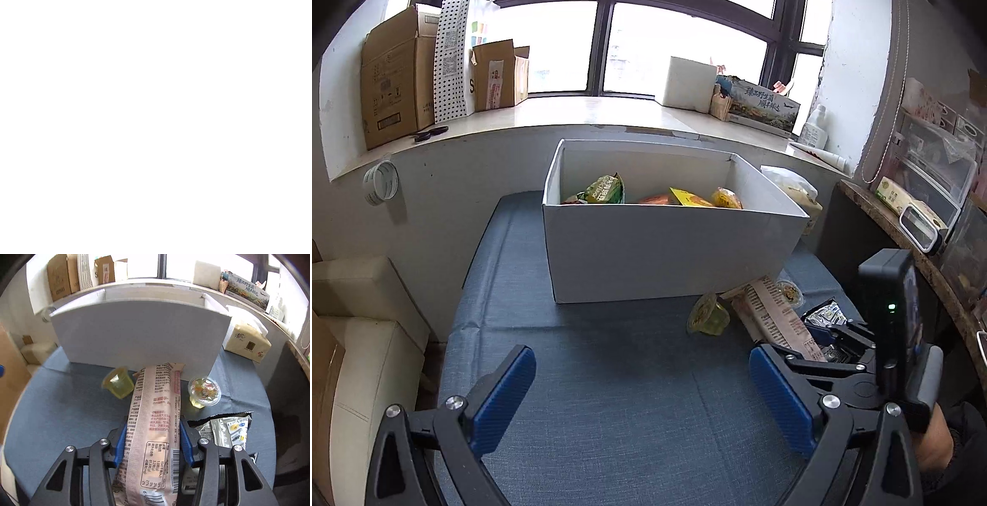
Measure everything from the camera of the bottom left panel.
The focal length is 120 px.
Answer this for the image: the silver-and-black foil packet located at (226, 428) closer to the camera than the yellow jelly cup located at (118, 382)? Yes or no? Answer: Yes
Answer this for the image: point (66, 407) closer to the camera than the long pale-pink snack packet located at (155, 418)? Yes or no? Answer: No
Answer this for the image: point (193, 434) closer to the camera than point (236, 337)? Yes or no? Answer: Yes
